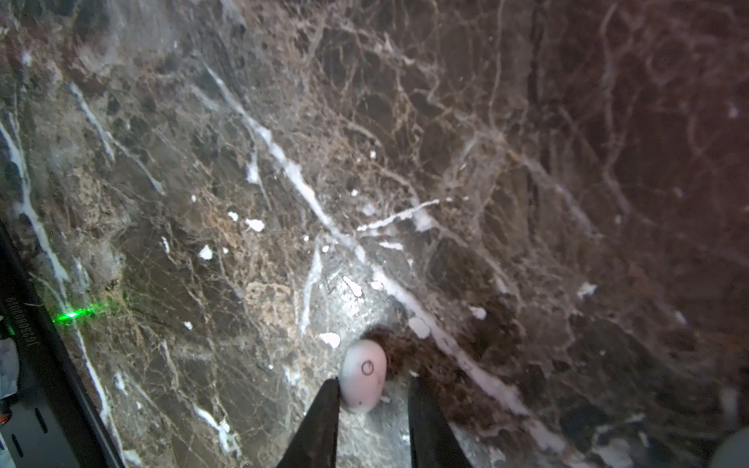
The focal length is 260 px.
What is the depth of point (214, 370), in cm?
12.7
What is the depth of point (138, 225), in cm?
13.3
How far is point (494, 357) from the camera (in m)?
0.088
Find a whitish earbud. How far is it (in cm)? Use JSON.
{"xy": [365, 361], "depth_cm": 9.0}
